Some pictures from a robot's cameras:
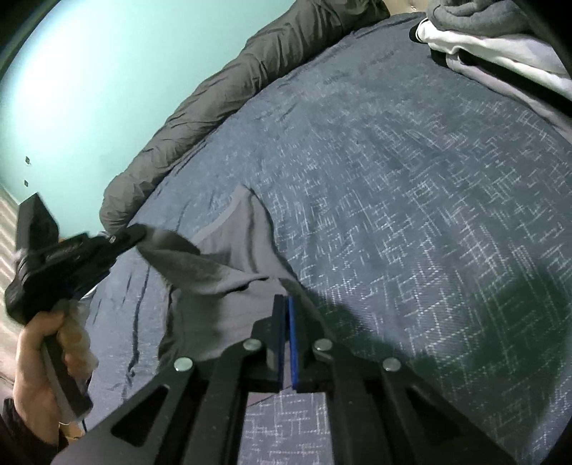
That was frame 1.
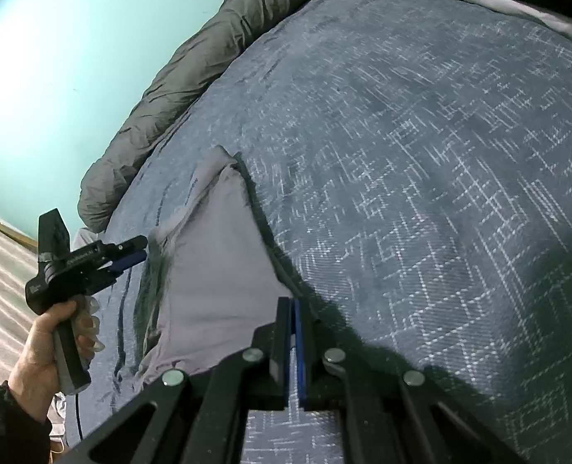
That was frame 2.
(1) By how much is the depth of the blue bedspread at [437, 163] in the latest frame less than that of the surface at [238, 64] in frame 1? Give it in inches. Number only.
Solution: 19.8
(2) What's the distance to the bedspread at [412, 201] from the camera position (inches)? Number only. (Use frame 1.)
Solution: 5.4
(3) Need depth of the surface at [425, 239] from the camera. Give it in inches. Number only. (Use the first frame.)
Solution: 4.6
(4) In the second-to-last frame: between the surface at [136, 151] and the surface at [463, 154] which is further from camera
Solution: surface at [136, 151]
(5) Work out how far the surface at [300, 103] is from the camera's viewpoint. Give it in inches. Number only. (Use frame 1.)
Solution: 15.0
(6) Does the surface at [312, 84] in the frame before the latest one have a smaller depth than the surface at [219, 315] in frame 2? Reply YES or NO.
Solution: NO.
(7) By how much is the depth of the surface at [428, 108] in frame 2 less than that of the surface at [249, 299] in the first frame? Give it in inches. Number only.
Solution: 2.2
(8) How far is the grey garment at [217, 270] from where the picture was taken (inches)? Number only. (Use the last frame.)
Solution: 7.7
